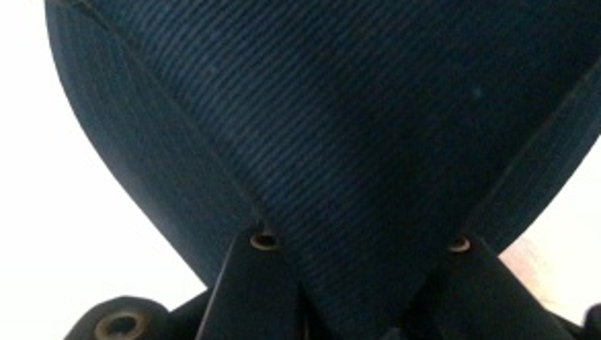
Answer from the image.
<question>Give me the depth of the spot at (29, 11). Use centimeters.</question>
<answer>19.4</answer>
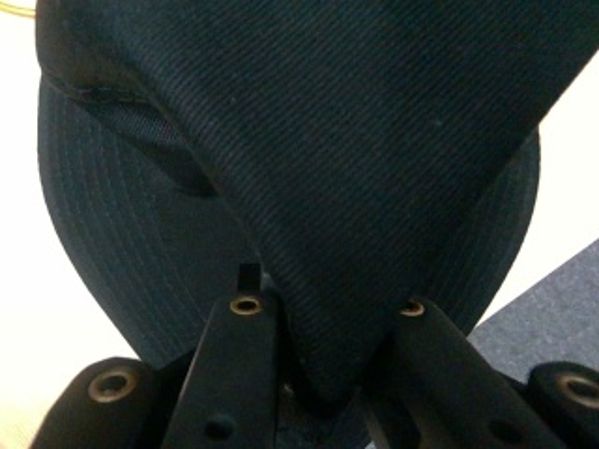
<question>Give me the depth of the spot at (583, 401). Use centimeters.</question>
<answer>6.0</answer>
